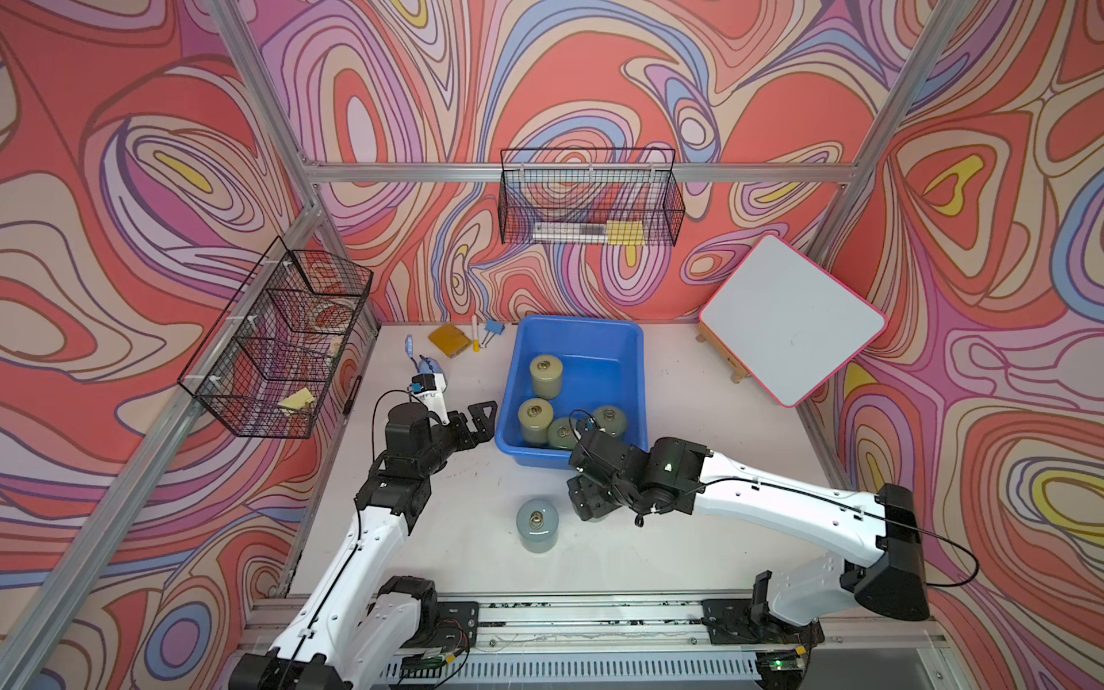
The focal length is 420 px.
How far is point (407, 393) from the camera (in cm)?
68.1
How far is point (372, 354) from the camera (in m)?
1.18
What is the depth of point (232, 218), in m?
0.73
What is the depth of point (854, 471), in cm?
95.3
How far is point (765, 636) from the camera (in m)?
0.66
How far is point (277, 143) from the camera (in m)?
0.84
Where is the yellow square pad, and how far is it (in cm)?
(449, 338), 118.0 cm
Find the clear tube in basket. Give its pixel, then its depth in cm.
(572, 233), 83.6 cm
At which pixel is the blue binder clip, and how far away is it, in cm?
(492, 328), 120.9 cm
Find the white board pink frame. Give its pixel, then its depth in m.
(792, 332), 0.978 m
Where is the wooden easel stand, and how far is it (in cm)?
(706, 333), 113.2 cm
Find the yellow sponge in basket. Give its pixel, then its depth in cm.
(303, 397), 72.7 cm
